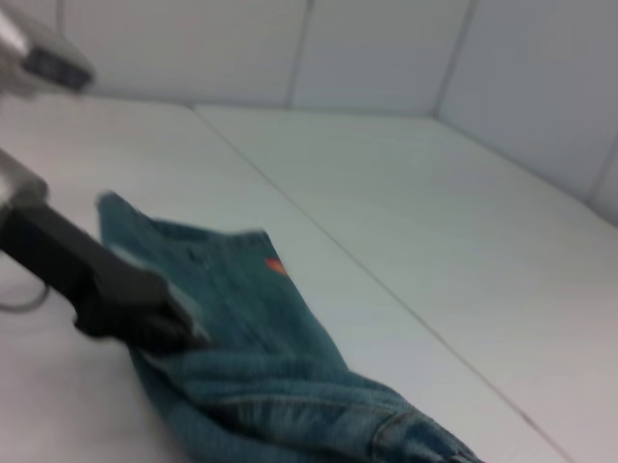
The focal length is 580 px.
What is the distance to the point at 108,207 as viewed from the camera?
571 millimetres

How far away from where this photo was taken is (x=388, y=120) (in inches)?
46.67

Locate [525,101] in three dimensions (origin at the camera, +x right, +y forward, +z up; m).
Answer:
(0.394, 1.071, 0.237)

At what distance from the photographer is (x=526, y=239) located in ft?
2.72

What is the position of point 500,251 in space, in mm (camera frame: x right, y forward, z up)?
(252, 772, -26)

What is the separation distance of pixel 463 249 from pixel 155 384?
46.6 cm

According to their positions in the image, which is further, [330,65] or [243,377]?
[330,65]

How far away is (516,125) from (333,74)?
1.168 feet

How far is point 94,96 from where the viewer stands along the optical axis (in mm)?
873

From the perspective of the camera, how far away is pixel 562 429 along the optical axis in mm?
488

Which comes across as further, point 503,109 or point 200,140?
point 503,109

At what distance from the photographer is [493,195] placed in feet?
3.14

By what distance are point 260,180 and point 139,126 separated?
0.20m

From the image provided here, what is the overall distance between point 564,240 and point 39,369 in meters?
0.73

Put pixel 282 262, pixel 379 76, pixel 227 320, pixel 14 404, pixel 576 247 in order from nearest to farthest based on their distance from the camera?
pixel 14 404
pixel 227 320
pixel 282 262
pixel 576 247
pixel 379 76

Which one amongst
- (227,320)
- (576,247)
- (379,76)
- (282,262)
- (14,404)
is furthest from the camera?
(379,76)

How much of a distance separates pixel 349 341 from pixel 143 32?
0.56 meters

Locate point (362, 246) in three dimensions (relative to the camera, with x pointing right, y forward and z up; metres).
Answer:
(0.063, 0.685, -0.018)

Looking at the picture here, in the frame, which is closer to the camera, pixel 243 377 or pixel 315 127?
pixel 243 377

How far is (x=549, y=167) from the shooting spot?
105.8 centimetres

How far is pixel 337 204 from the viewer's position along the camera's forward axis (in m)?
0.77

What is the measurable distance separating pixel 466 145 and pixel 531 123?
141mm

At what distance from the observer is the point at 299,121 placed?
3.444 feet
